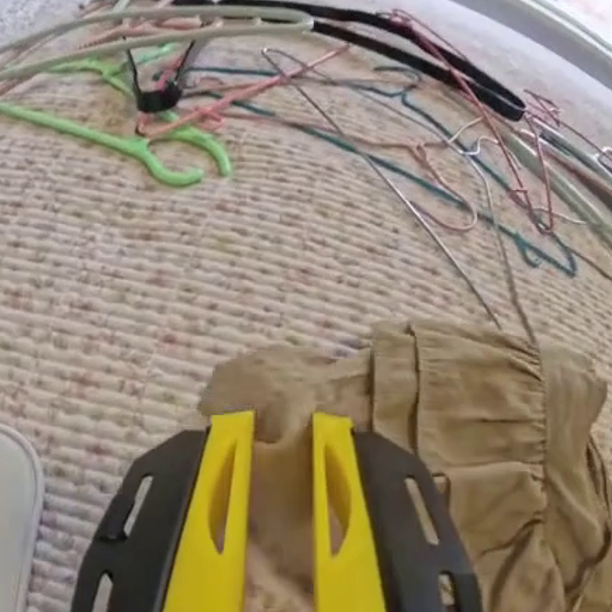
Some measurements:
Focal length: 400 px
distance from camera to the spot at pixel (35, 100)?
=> 32.2 cm
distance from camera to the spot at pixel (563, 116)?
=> 56.9 cm
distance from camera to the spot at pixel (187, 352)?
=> 22.5 cm
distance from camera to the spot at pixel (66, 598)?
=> 14.0 cm
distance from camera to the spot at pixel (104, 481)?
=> 17.7 cm
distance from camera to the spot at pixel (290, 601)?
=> 16.1 cm
